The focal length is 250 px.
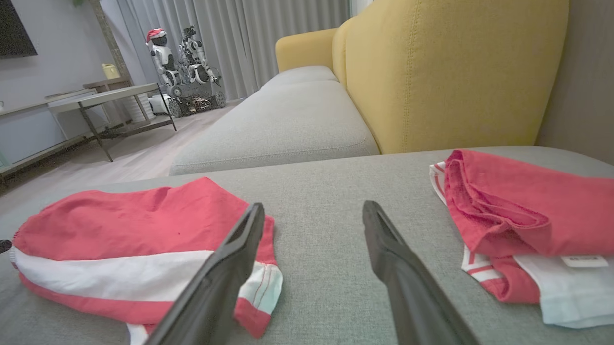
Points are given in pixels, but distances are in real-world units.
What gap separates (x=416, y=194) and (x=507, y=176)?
0.289 feet

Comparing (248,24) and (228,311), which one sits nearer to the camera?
(228,311)

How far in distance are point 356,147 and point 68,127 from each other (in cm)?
269.9

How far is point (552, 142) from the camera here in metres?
0.484

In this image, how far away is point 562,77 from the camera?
1.488 ft

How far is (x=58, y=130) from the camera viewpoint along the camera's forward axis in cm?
203.3

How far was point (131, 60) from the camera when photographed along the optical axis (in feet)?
10.716

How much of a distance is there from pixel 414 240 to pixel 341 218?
0.073 m

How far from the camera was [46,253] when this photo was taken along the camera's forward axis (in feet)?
0.722

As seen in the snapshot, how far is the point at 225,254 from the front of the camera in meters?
0.079

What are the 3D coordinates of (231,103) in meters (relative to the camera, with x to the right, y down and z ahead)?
(-1.070, -0.980, 3.568)

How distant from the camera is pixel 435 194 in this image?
0.277m

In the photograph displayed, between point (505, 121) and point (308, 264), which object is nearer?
point (308, 264)

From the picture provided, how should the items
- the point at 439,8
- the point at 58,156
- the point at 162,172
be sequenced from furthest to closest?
the point at 58,156 > the point at 162,172 > the point at 439,8

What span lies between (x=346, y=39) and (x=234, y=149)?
1079mm

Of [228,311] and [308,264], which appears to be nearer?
[228,311]

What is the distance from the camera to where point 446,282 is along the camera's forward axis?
176mm

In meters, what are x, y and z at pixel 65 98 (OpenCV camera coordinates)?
(-2.118, -0.657, 2.137)

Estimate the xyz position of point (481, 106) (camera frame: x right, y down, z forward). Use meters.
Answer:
(0.336, -0.127, 0.470)

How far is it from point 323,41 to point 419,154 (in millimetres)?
2550

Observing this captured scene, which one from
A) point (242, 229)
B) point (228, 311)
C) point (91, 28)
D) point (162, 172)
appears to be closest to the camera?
point (228, 311)

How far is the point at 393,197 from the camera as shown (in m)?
0.280

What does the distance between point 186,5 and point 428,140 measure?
12.751 ft
